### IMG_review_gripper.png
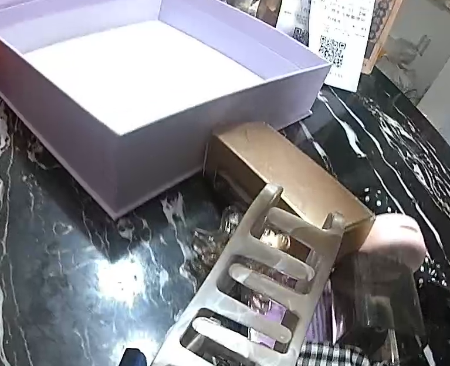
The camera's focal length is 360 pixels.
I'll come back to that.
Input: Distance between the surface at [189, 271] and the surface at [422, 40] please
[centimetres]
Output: 243.0cm
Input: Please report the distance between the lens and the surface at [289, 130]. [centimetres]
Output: 30.9cm
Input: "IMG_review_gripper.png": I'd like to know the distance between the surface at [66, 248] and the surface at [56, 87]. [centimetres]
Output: 8.9cm
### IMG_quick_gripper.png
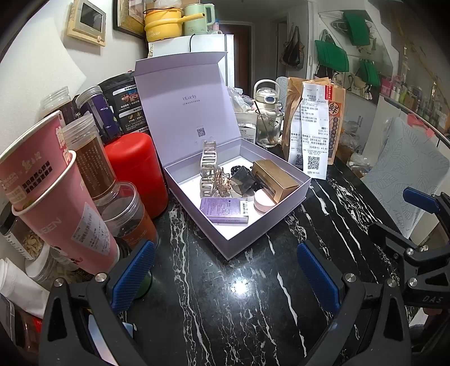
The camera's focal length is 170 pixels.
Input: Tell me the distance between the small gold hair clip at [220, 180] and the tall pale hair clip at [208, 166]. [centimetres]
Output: 4.1cm
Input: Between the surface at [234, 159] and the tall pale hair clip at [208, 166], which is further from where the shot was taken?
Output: the surface at [234, 159]
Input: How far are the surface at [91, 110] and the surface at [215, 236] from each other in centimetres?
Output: 30.8cm
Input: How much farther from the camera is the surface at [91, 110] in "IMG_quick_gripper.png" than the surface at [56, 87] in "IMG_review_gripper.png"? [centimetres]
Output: 3.2cm
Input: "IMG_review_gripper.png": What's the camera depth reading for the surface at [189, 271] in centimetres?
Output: 18.7cm
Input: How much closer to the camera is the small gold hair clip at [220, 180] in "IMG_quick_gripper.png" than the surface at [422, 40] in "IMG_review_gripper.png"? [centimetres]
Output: 161.9cm
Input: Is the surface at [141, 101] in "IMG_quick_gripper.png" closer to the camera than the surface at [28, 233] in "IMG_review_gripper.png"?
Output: nope
